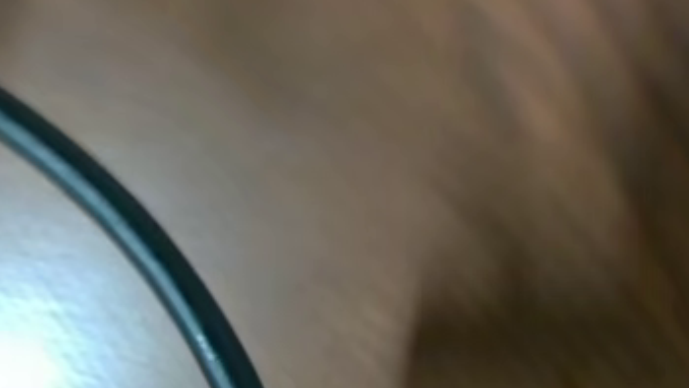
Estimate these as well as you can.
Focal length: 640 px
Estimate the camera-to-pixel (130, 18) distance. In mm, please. about 155 millimeters
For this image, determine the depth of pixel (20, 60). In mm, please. about 152 millimeters
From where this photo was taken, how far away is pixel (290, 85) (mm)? about 156 millimeters
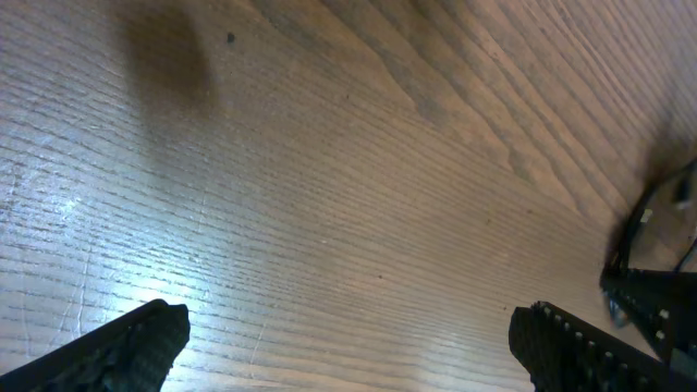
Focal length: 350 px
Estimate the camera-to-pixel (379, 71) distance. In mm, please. about 171 millimeters
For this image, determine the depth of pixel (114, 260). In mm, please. about 152 millimeters
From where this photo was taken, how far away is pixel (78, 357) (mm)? about 63 millimeters
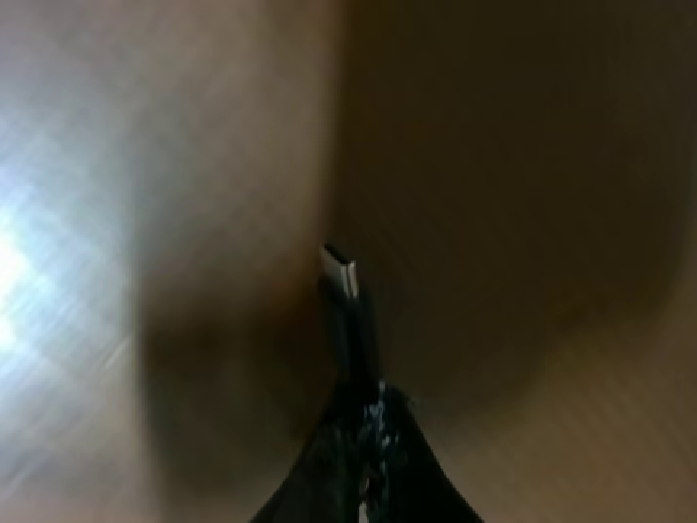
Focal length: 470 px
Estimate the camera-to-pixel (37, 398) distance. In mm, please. about 80 millimeters
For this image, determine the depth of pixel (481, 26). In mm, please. about 84 millimeters
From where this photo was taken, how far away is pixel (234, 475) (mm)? about 95 millimeters
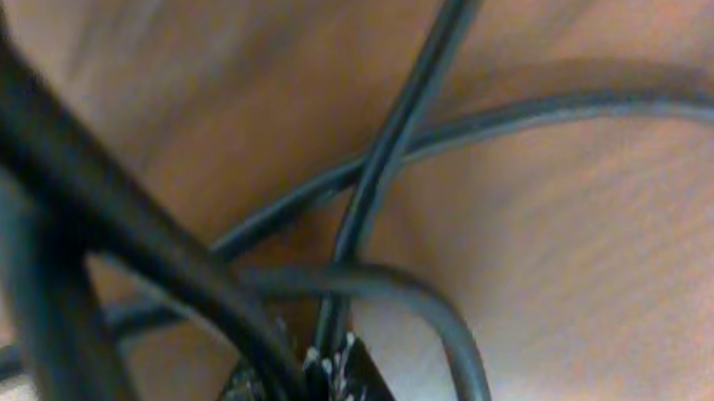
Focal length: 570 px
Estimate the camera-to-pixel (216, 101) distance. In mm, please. about 91 millimeters
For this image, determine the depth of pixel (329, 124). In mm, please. about 94 millimeters
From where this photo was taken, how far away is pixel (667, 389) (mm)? about 110 millimeters
